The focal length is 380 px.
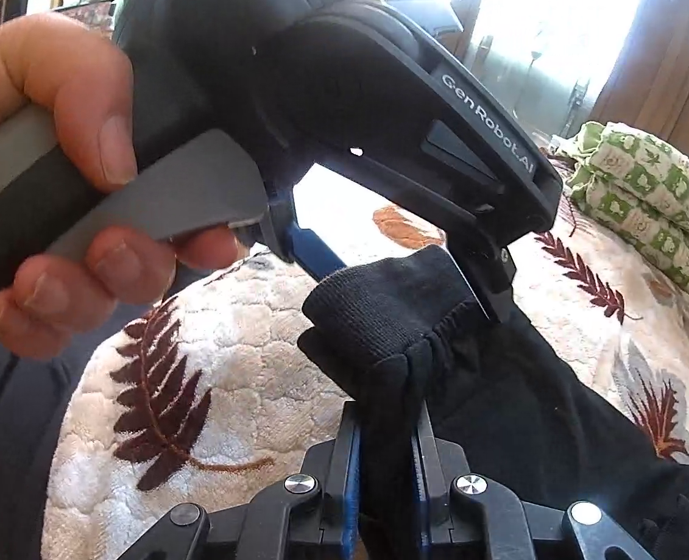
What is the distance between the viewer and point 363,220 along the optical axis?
12.94 inches

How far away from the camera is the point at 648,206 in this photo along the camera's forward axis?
1.289ft

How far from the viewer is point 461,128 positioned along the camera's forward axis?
8.0cm

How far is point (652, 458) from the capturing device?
159mm

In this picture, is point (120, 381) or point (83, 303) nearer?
point (83, 303)

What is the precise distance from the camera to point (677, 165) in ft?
1.07

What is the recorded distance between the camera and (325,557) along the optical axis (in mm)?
62

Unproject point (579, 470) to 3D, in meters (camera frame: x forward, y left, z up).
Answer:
(0.148, -0.121, -0.097)

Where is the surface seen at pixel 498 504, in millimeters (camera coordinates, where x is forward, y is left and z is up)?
(62, -31, -46)

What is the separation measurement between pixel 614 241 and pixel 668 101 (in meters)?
0.80

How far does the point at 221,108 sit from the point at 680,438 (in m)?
0.36

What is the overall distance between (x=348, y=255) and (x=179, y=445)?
7.10 inches

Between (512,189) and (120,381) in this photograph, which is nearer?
(512,189)

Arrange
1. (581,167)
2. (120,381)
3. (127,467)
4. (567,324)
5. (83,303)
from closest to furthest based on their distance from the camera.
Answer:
1. (83,303)
2. (127,467)
3. (120,381)
4. (567,324)
5. (581,167)

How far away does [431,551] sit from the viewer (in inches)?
2.33

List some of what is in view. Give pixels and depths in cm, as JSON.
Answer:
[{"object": "black pants", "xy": [536, 415], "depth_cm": 15.9}]

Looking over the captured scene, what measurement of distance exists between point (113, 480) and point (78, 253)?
12.0cm

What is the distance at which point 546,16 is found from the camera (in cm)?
87.4
